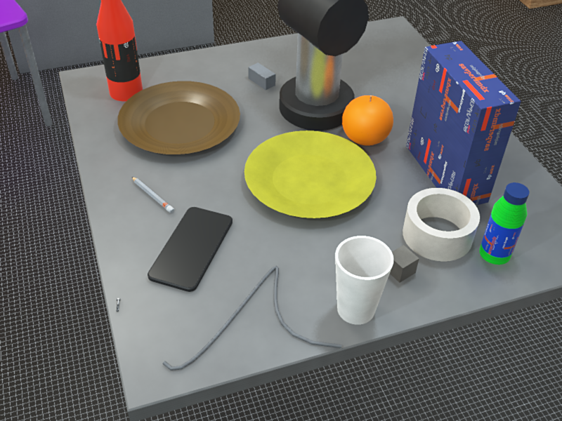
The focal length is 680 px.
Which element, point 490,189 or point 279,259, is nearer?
point 279,259

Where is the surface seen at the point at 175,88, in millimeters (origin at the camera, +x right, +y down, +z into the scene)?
(-189, -219, 1230)

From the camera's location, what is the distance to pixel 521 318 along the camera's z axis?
2044mm

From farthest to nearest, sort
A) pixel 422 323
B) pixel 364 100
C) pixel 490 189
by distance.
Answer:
1. pixel 364 100
2. pixel 490 189
3. pixel 422 323

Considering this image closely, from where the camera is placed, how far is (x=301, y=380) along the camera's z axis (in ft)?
6.162

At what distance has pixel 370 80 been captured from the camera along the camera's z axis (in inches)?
50.59

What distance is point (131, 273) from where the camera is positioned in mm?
939

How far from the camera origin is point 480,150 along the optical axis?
962 mm

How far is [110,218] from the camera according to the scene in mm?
1013

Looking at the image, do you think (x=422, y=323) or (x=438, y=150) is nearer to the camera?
(x=422, y=323)

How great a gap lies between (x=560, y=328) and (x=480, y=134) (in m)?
1.298

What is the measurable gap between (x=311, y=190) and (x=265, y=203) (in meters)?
0.087

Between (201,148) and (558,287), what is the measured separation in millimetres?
575

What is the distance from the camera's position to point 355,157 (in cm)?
110.2

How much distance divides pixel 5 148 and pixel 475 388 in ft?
6.083

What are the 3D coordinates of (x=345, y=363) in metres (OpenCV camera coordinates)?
(0.182, 0.431, 1.919)

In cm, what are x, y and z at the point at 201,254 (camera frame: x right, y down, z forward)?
(-11.0, 6.1, 95.5)

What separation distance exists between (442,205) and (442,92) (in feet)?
0.541

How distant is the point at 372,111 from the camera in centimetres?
109.3

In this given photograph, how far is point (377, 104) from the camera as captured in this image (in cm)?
110.2

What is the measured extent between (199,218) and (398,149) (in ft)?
1.186

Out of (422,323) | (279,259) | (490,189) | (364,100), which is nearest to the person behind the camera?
(422,323)
